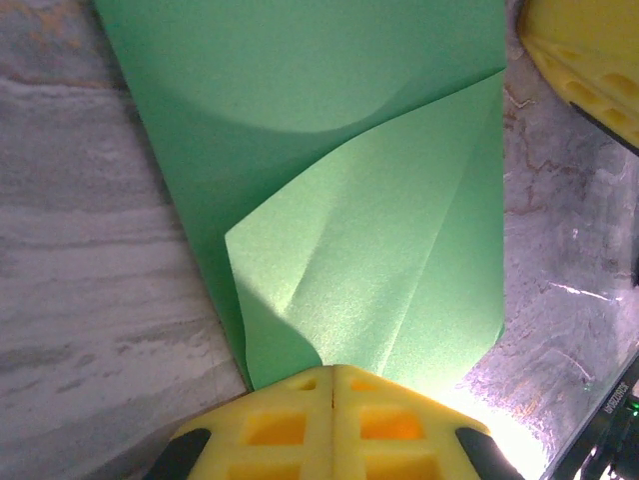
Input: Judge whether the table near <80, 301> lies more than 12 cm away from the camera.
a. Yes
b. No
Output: b. No
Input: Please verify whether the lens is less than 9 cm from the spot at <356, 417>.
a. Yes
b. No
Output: a. Yes
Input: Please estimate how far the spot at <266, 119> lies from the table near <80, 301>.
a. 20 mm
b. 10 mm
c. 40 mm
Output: c. 40 mm
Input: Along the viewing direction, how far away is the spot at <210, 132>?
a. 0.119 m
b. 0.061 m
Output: b. 0.061 m
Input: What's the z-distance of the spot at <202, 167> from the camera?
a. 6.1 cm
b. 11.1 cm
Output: a. 6.1 cm
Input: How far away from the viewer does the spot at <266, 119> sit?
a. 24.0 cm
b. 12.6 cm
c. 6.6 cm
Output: c. 6.6 cm
